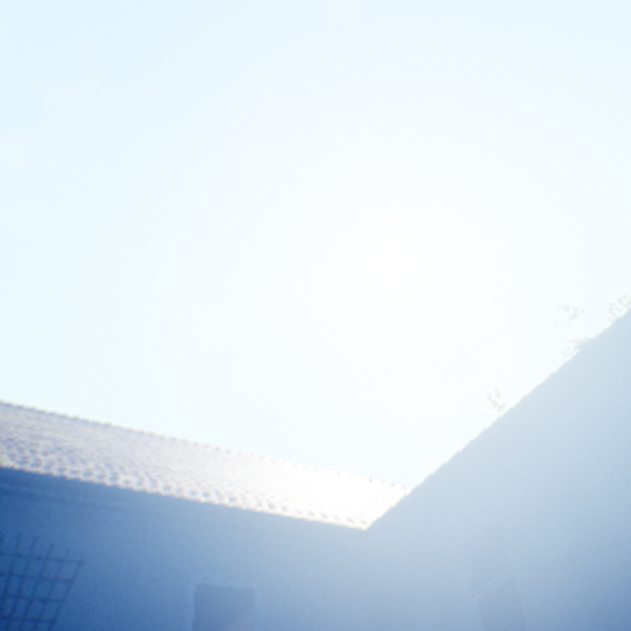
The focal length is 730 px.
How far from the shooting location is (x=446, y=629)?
9.68 metres

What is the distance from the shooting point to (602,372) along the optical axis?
843 centimetres

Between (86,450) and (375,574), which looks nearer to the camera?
(375,574)

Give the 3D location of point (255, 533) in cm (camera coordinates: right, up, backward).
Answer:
(-72, -304, -1091)

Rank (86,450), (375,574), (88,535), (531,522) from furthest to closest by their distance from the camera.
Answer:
(86,450)
(375,574)
(88,535)
(531,522)

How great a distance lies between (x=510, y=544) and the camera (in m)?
9.02

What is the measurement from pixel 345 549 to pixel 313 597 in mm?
961

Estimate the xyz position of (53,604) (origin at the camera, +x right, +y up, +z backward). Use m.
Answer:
(-2.81, -3.22, -9.18)

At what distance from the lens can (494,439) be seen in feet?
30.9

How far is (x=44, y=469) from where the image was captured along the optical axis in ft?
32.7

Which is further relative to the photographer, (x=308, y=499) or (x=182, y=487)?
(x=308, y=499)

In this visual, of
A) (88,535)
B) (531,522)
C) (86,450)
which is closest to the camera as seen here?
(531,522)

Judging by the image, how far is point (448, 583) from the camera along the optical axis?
9895 mm

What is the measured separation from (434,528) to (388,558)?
1.16 m

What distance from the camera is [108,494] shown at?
9.84 m

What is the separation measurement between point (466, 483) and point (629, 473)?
2.85 m

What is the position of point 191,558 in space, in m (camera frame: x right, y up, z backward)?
(-1.49, -3.14, -10.26)

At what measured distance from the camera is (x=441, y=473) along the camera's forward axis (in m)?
10.0

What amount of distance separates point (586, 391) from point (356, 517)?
510cm

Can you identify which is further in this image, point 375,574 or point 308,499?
point 308,499

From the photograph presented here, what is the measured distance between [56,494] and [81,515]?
424 mm

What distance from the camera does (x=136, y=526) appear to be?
10172 mm

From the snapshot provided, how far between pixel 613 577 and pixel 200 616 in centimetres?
761
